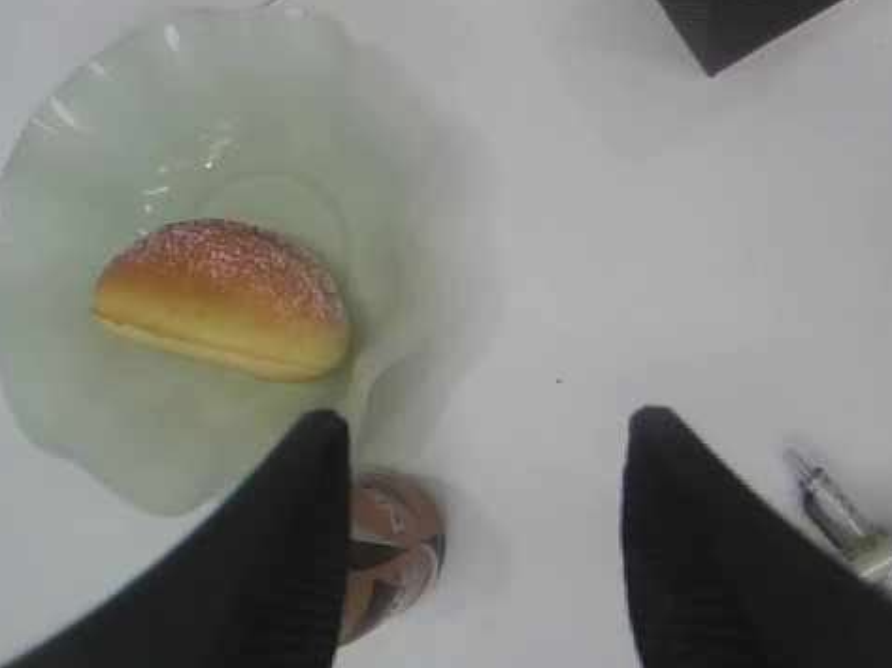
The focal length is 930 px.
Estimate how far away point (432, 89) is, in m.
0.44
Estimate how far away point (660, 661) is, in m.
0.10
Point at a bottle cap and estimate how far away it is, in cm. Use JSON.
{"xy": [389, 548], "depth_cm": 32.7}
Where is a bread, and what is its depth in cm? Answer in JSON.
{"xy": [219, 300], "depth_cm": 37.7}
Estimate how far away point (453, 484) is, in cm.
40.2
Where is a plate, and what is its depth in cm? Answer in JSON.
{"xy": [374, 151], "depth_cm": 41.9}
